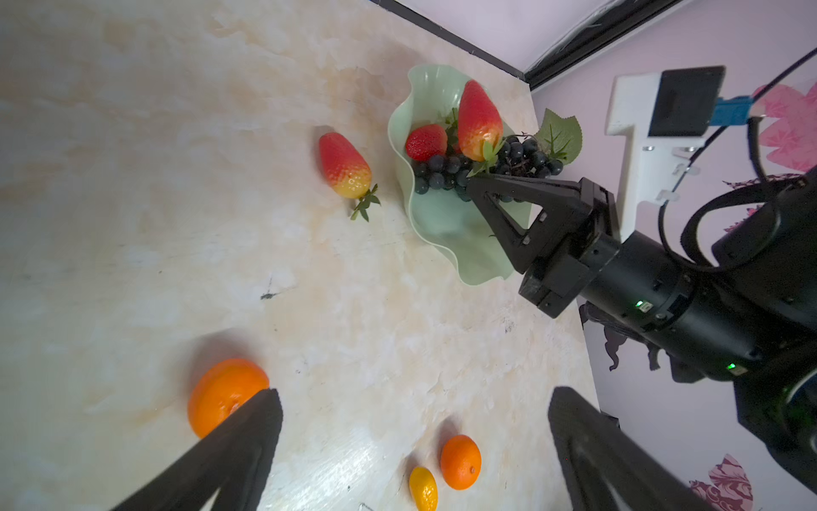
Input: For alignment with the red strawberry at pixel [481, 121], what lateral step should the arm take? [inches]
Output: 2.1 in right
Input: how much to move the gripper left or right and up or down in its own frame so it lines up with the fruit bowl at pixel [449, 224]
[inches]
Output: 2.0 in right; 2.1 in down
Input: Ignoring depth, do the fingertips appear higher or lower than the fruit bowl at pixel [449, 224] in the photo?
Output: lower
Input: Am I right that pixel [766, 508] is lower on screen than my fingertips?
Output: yes
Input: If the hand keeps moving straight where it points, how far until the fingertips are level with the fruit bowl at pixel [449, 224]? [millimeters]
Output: 269 mm
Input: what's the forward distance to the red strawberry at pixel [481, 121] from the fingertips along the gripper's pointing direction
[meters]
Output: 0.165 m
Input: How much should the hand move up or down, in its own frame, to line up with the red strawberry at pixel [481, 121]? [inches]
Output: 2.7 in up
